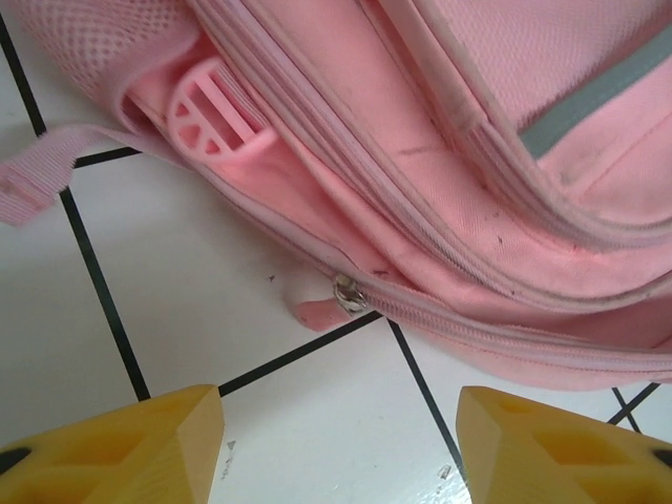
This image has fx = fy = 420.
If a tool must reach the grey reflective strip from the side facing the round pink plastic buckle, is that right or left, from the camera's view?
A: left
B: right
A
After a pan to centre the round pink plastic buckle that goes twice as far as needed, on which side of centre does the round pink plastic buckle end up, left or right?
A: left
B: right
B
